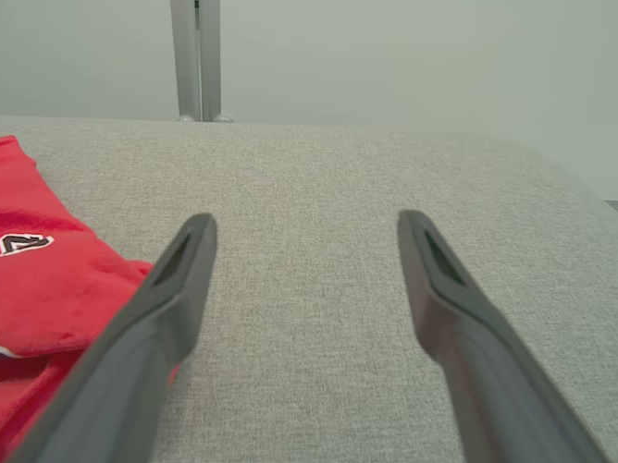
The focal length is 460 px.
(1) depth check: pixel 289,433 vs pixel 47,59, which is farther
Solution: Pixel 47,59.
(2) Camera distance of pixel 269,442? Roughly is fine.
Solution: 206 millimeters.
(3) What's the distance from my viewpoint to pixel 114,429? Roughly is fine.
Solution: 63 millimeters.
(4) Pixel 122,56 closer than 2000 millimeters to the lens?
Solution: Yes.
